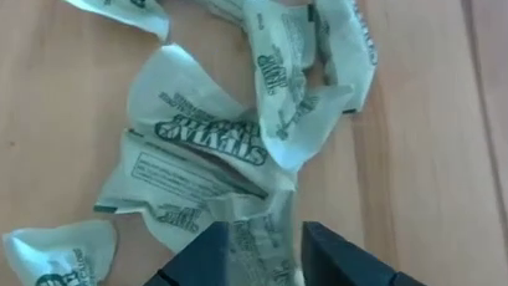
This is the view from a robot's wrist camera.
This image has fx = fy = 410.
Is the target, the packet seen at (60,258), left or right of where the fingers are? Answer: left
